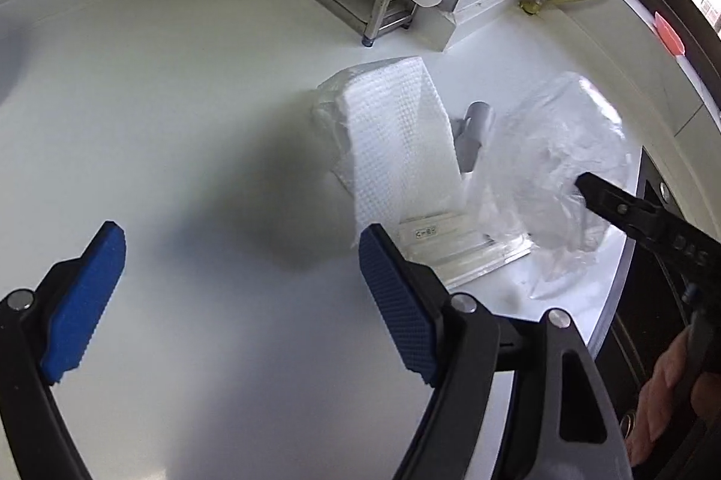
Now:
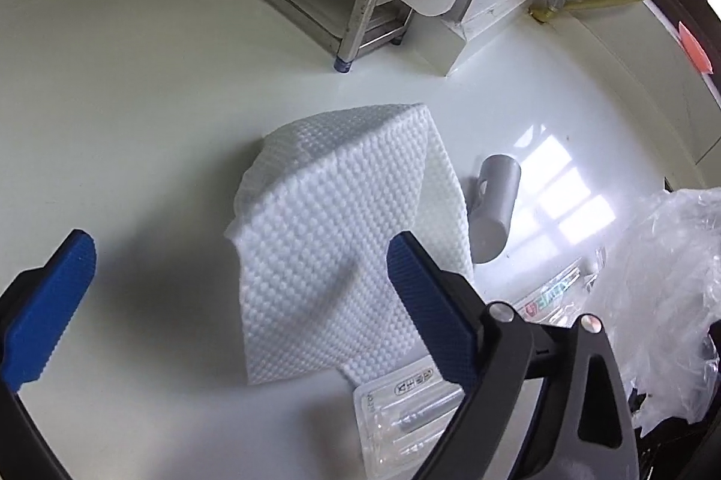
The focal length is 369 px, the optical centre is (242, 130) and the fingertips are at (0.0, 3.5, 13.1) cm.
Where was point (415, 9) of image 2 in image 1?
[418, 3]
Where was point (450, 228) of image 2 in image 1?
[440, 137]
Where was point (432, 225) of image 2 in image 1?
[427, 134]
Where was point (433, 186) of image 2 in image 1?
[427, 108]
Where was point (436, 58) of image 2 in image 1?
[435, 38]
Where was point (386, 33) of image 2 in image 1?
[398, 20]
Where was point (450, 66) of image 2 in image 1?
[445, 44]
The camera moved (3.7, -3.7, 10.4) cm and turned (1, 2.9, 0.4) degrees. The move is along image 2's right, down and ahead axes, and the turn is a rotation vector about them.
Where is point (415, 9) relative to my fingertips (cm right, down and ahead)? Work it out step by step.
Match in image 1: (418, 3)
Lens distortion: too large to triangulate
Estimated depth ~ 19.5 cm
Right of the camera ~ 10.4 cm
Down from the camera ~ -7.3 cm
From the fingertips = (right, down, depth) - fingertips = (10.4, -7.3, 19.5) - (0.0, 3.5, 13.1) = (10.4, -10.8, 6.4) cm
If I closed now, would that point be between the fingertips? no
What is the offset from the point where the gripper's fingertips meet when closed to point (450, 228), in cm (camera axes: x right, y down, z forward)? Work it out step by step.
Match in image 1: (440, 137)
Lens distortion: too large to triangulate
Estimated depth ~ 14.7 cm
Right of the camera ~ 9.6 cm
Down from the camera ~ 4.5 cm
From the fingertips = (right, down, depth) - fingertips = (9.6, 4.5, 14.7) - (0.0, 3.5, 13.1) = (9.6, 1.0, 1.6) cm
If I closed now, would that point be between the fingertips? no
